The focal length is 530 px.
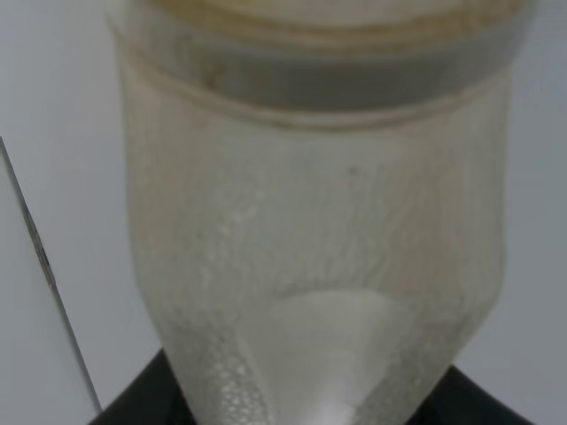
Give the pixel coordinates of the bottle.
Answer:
(310, 247)

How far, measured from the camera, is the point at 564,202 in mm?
264
